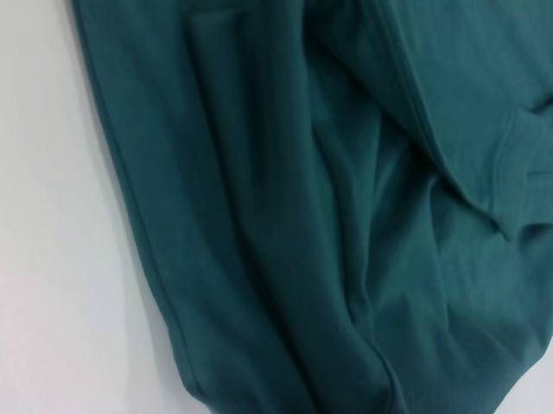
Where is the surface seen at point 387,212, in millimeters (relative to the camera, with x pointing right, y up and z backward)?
(60, -1, -271)

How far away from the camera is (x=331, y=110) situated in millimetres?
246

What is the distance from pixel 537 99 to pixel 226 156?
26.1cm

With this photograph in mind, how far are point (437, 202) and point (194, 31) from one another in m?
0.172

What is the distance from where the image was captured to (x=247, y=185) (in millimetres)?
214

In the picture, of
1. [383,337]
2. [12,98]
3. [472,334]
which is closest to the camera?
[12,98]

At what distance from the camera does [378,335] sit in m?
0.260

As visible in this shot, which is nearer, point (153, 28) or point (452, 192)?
point (153, 28)

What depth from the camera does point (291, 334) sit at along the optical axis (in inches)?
8.86

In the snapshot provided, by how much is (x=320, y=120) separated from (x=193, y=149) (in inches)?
2.58

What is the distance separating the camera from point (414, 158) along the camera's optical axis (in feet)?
0.929

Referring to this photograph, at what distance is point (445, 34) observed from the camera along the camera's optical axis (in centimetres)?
30.7

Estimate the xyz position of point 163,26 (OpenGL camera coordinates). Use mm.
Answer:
(-40, 69, -199)

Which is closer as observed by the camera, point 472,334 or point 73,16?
point 73,16

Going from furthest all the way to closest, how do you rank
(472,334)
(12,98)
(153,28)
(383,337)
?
(472,334) → (383,337) → (153,28) → (12,98)

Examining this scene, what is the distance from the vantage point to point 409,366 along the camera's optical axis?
0.268m

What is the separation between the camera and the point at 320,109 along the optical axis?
0.242 metres

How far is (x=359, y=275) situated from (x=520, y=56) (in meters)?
0.213

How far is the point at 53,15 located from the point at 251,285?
0.124 m

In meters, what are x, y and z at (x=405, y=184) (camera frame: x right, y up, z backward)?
(0.071, 0.014, -0.279)

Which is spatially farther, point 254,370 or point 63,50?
point 254,370

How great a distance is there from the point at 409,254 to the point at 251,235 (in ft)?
0.315

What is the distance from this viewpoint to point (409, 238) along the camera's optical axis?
0.269 metres
